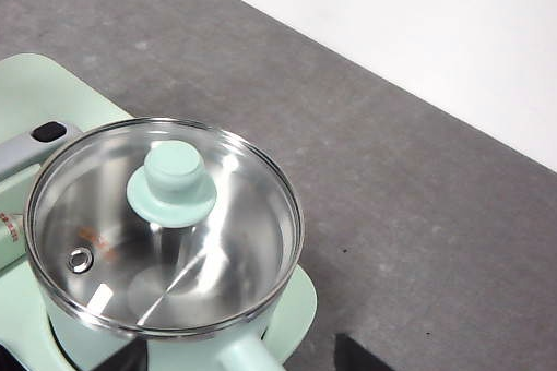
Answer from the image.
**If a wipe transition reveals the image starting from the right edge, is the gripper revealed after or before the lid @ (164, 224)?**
Before.

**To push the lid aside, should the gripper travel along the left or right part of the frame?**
Left.

